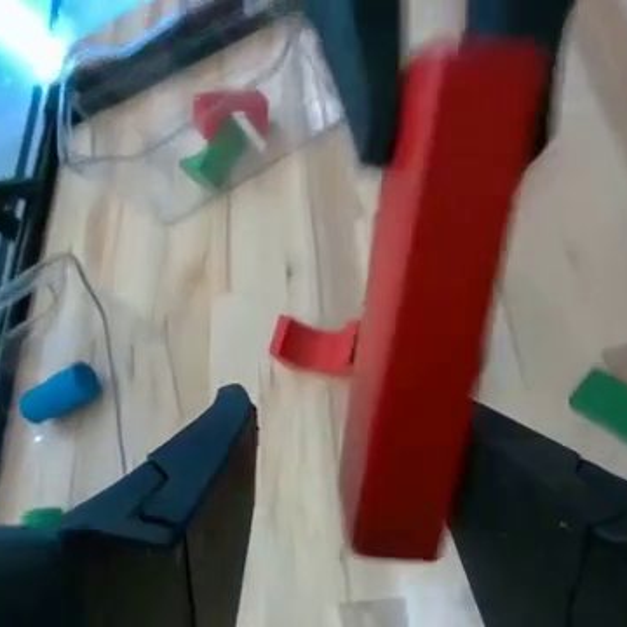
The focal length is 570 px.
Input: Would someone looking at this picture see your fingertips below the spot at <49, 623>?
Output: no
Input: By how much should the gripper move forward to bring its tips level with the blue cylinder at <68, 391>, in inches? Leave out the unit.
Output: 12.5
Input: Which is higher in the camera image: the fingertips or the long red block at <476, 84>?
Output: the long red block at <476, 84>
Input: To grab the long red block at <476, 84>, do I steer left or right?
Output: right
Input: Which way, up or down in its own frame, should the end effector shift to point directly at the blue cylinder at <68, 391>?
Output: down
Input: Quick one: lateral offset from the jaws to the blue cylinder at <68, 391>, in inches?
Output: left: 7.6
